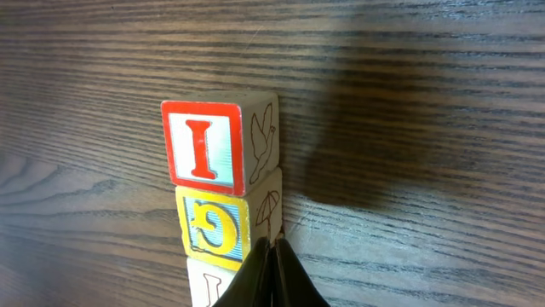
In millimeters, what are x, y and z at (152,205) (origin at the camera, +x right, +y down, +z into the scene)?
(-64, 29, 151)

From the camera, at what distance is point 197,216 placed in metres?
0.10

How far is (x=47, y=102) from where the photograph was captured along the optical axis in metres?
0.16

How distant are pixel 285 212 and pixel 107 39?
0.12m

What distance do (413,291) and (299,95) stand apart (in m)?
0.09

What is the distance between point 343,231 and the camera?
0.364 feet

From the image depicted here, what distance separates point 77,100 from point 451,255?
0.620 ft

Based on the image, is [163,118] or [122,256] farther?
[122,256]

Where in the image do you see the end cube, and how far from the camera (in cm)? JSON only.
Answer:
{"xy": [203, 142], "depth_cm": 8.7}

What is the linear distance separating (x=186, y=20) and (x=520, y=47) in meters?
0.11

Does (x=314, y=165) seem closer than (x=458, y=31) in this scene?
No

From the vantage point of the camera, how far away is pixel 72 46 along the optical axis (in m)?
0.14

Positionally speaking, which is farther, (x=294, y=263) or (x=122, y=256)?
(x=122, y=256)

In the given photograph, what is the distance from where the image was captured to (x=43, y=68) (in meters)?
0.15

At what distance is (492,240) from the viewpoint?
9.1cm

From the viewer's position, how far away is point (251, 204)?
90mm

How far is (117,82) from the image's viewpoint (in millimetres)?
134

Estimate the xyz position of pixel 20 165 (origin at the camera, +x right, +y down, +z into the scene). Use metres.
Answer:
(-0.177, 0.010, 0.193)
